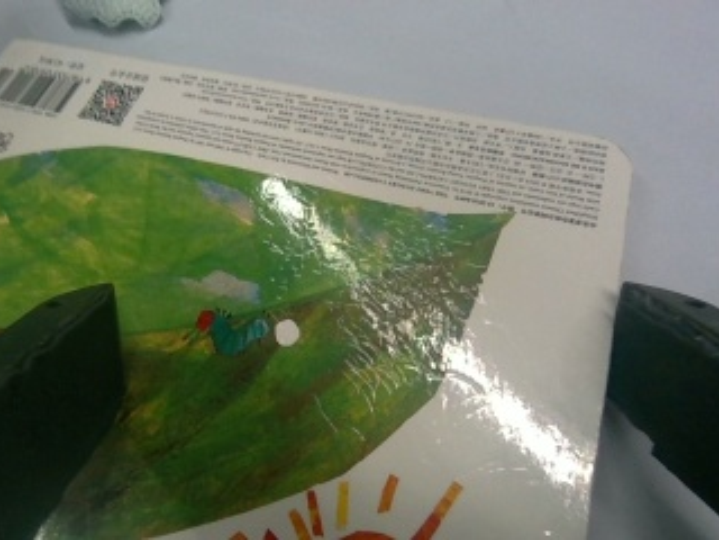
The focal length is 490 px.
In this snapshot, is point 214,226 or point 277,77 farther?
point 277,77

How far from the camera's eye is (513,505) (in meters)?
0.077

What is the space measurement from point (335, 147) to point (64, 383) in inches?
2.86

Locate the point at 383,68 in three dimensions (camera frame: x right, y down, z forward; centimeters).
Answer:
(0.7, -6.0, 14.7)

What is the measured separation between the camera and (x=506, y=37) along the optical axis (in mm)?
148

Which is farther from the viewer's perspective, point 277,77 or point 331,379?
point 277,77

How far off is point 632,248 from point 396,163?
0.183 feet

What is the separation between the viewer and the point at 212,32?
163 millimetres

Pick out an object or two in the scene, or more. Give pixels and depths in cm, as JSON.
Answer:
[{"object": "green leaf", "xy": [180, 338], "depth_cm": 8.8}]

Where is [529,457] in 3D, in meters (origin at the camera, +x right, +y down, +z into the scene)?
(0.027, 0.030, 0.080)

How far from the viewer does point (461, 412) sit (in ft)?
0.272

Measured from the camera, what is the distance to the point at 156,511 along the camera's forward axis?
0.244ft

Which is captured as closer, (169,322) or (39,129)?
(169,322)

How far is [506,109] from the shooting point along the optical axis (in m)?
0.135

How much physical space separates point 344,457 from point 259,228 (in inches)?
1.87

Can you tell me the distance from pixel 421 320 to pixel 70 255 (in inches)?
2.84

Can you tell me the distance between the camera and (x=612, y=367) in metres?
0.086

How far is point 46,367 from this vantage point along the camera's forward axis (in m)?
0.059
